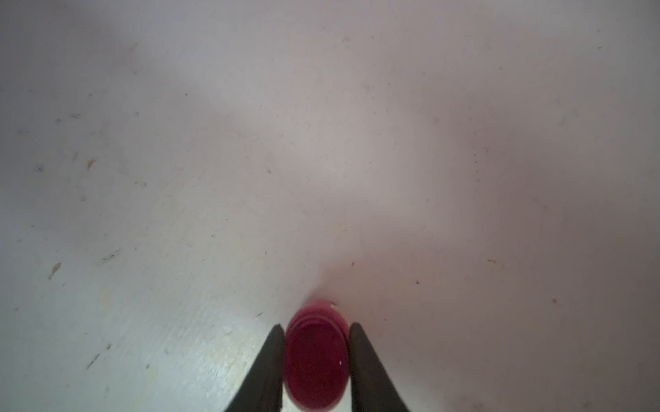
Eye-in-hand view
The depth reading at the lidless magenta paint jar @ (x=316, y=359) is 8.9cm.
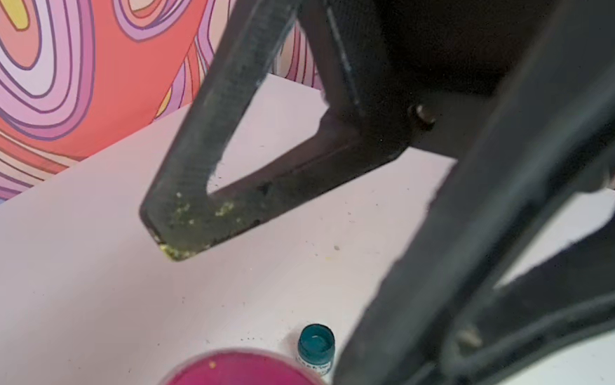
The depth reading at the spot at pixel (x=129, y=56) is 69.5cm.
